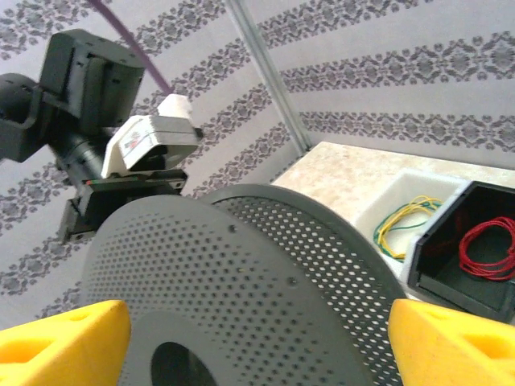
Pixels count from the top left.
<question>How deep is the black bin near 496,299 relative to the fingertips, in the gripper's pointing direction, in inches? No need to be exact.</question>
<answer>9 in forward.</answer>
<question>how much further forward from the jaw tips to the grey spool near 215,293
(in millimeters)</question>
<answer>32 mm more.</answer>
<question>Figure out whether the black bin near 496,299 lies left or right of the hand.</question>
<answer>right</answer>
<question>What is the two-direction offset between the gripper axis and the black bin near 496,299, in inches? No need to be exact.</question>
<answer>The in-plane displacement from the gripper axis to the black bin near 496,299 amounts to 12 in to the right and 9 in down.</answer>
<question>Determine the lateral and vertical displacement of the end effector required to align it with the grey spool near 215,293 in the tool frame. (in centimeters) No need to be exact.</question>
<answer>Go 2 cm to the left and 2 cm down.</answer>
